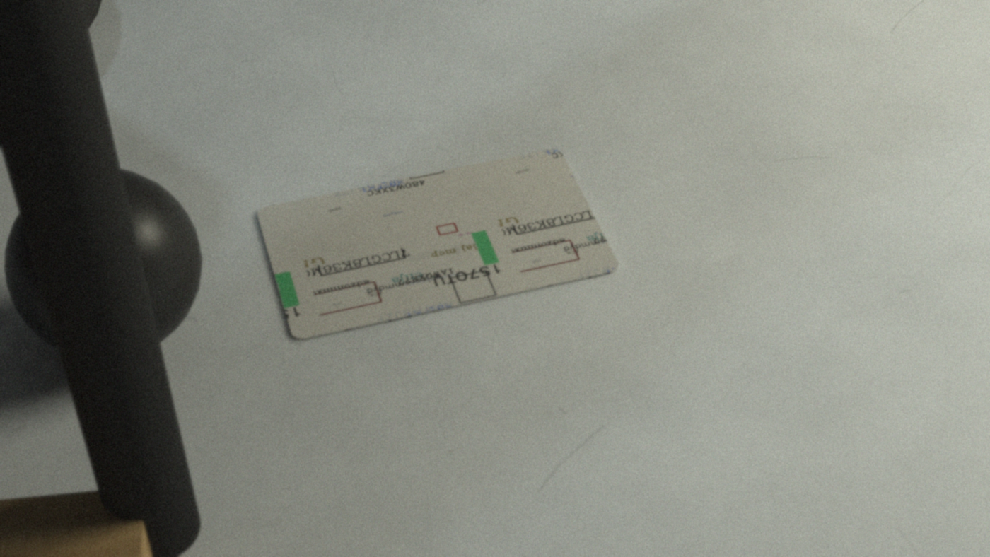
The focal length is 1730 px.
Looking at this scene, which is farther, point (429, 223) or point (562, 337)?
point (429, 223)

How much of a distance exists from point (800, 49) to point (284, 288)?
177 mm

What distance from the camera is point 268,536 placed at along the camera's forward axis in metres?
0.385

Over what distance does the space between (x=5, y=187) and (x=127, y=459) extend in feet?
0.495

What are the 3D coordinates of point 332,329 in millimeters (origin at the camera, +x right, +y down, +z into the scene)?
(-41, 13, 432)

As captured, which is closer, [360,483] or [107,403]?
[107,403]

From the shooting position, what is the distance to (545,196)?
1.537 ft

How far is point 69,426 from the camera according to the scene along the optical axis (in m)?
0.412

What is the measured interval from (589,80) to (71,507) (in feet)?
0.690

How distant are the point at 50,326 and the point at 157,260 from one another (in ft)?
0.097

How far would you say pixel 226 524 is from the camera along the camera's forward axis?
388 millimetres

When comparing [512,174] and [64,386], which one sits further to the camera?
[512,174]

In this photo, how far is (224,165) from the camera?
48.4cm

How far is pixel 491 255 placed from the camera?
1.480 feet

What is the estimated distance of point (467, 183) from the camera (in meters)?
0.474

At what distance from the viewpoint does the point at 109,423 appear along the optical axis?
350 millimetres

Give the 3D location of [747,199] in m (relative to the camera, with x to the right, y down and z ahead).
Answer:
(0.068, -0.021, 0.466)
